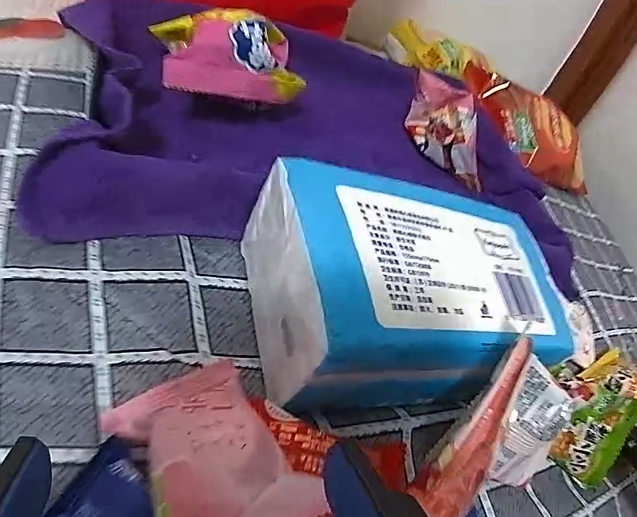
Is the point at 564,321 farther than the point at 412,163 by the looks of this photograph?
No

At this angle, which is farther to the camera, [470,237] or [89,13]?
[89,13]

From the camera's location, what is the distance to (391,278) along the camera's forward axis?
173mm

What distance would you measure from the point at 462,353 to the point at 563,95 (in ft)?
2.254

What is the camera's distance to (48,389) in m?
0.143

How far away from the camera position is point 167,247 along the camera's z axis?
0.206 metres

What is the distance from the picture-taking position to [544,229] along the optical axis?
1.117ft

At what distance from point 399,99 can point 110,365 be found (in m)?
0.341

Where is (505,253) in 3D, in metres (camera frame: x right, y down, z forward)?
(0.093, -0.005, 0.225)

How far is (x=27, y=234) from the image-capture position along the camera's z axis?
0.580 ft

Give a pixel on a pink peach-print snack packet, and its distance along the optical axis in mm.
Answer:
[229,482], 126 mm

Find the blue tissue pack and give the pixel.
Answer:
[408,287]

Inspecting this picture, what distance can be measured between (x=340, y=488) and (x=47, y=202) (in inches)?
6.22

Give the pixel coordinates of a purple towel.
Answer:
(213,155)

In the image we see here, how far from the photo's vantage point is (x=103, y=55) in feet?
0.761

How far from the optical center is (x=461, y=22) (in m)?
0.563

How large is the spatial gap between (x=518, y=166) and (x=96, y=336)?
0.351 m

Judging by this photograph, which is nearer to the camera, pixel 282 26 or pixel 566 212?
pixel 282 26

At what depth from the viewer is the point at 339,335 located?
150 mm

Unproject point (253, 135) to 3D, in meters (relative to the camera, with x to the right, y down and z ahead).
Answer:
(-0.037, -0.076, 0.286)
